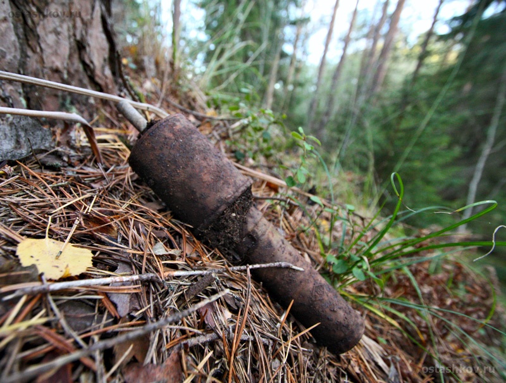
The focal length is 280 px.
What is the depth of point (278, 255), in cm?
19.7
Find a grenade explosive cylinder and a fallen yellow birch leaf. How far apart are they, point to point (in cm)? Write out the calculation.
Grenade explosive cylinder: pixel (238, 225), depth ≈ 19.2 cm
Fallen yellow birch leaf: pixel (49, 259), depth ≈ 13.6 cm
Offset in the image plane ≈ 9.0 cm
Depth offset = 19.2 − 13.6 = 5.6 cm
Total distance = √(offset in the image plane² + depth offset²) = √(9.0² + 5.6²) = 10.6 cm
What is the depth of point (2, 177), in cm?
17.4
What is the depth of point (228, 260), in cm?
19.9
